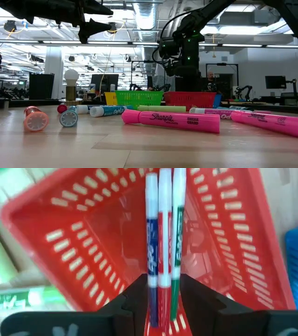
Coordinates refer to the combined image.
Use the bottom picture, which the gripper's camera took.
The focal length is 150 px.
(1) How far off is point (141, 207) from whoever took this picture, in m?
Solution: 0.123 m.
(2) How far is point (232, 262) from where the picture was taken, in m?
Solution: 0.120 m.
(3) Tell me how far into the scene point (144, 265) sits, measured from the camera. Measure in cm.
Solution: 13.9 cm.
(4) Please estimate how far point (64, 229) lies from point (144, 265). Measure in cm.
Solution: 7.1 cm.
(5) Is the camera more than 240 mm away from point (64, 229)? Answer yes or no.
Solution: No.
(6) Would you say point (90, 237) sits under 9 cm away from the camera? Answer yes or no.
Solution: No.
